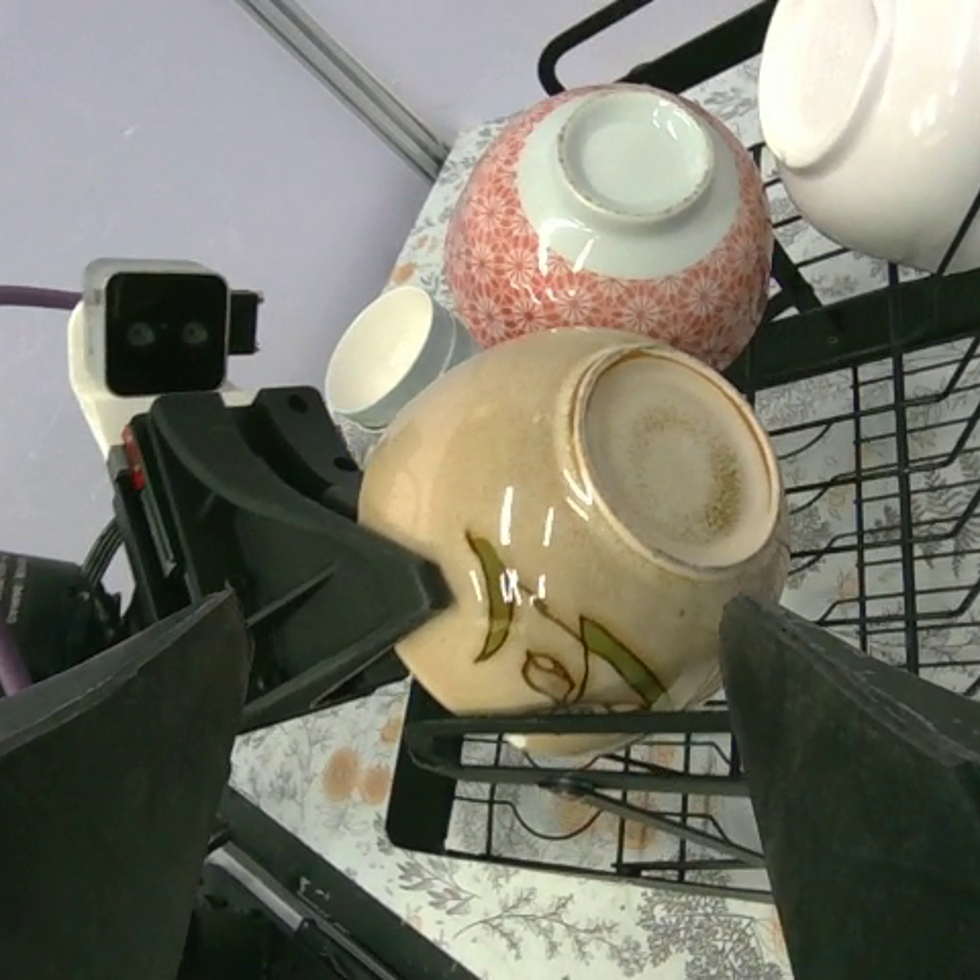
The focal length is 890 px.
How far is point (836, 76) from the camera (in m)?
0.233
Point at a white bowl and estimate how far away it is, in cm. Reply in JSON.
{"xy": [913, 86], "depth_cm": 21.1}
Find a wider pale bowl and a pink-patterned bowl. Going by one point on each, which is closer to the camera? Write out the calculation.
Wider pale bowl: pixel (570, 474), depth: about 19.3 cm
Pink-patterned bowl: pixel (607, 229), depth: about 26.4 cm
Compare the depths: 19.3 < 26.4
Answer: wider pale bowl
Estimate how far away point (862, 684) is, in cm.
9.9
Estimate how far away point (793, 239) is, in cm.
58.7
